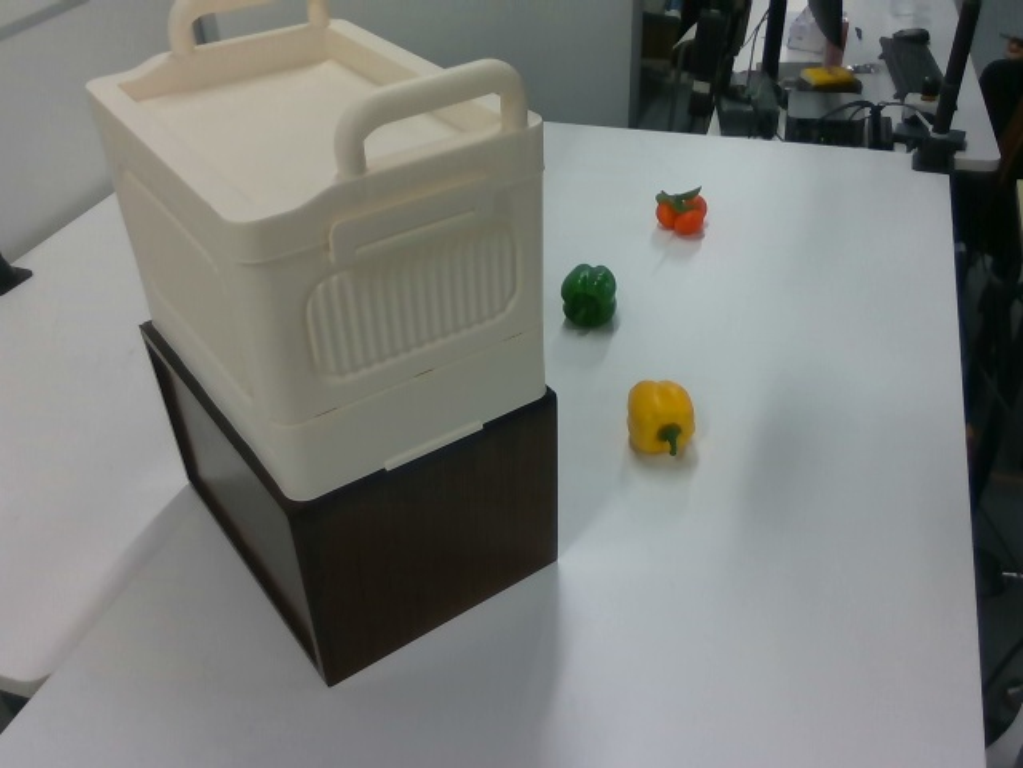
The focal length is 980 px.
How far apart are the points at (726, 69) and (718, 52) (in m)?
0.12
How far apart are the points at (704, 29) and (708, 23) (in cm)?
0.7
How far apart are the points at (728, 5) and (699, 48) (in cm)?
5.1
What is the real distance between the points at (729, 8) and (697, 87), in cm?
7.7
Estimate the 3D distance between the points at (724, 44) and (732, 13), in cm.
3.1
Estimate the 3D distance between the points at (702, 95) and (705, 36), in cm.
6.1
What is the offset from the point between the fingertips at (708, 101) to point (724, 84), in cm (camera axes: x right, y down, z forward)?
2.3, -2.7, 2.7
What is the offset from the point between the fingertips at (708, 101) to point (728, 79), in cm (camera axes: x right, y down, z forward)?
2.5, -3.1, 2.3
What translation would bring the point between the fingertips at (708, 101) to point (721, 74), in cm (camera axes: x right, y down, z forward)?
1.8, -3.6, 2.3
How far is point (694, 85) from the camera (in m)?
0.98
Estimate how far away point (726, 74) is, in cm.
105.3
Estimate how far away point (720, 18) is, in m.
0.92
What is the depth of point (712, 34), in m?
0.93
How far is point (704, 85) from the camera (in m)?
0.97
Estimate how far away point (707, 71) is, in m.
0.95
